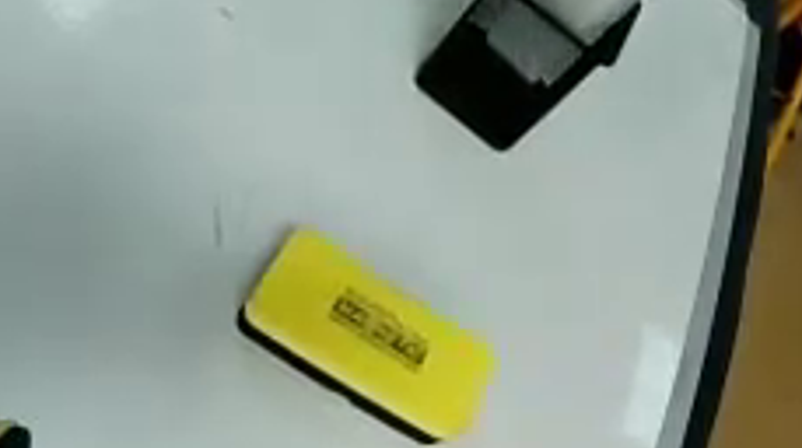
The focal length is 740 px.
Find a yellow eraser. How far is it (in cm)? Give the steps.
Location: (341, 323)
Edges: (268, 274), (475, 412)
Span in pixels = sqrt((475 - 268)^2 + (412 - 274)^2) = 249 px
Physical span: about 10.8 cm
Distance from the camera = focal length * physical span / span in pixels = 740 * 10.8 / 249 = 32.1 cm
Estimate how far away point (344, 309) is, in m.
0.307
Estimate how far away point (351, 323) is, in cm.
30.4
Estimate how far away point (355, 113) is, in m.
0.401
